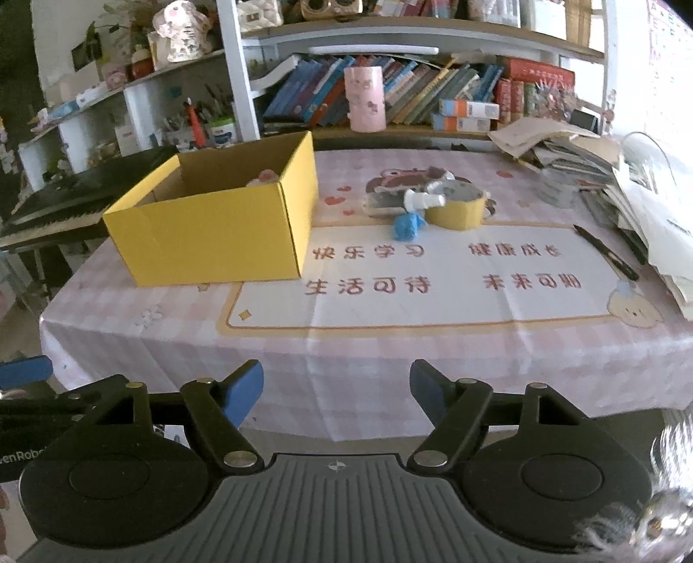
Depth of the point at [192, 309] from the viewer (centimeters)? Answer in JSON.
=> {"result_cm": 34.1}
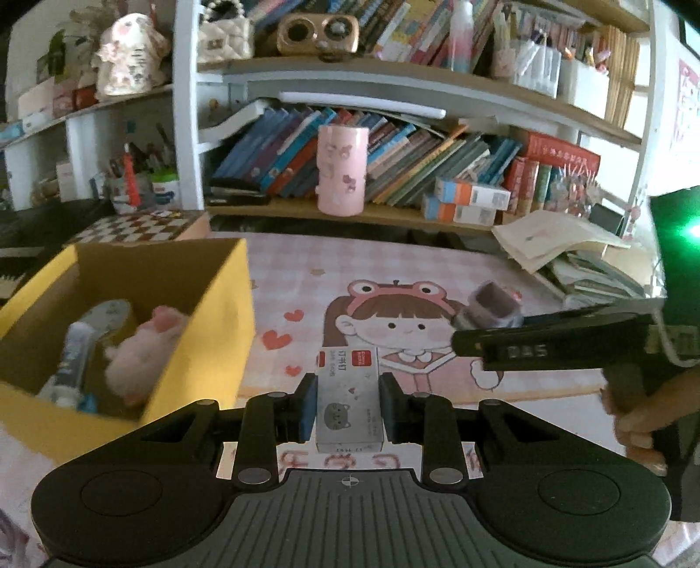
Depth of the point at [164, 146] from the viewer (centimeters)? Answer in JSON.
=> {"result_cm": 67.0}
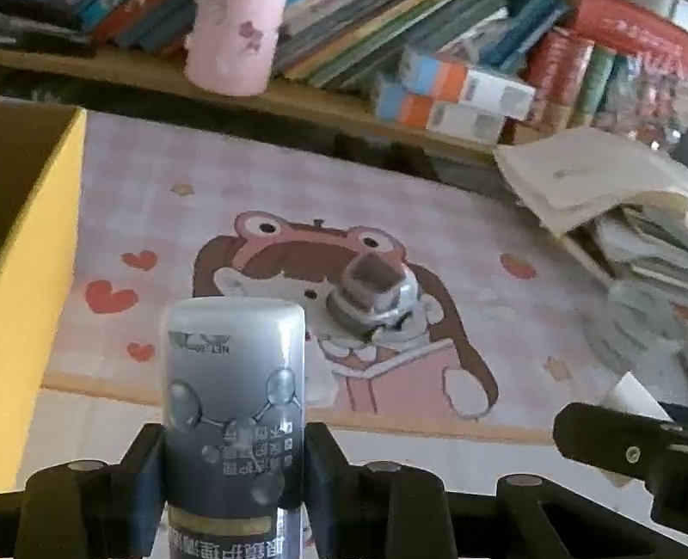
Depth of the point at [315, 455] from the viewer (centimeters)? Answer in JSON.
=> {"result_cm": 12.4}
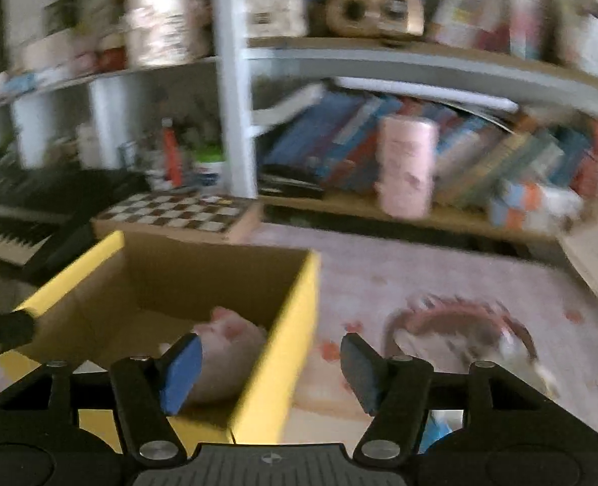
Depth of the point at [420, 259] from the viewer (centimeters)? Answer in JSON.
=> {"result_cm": 57.2}
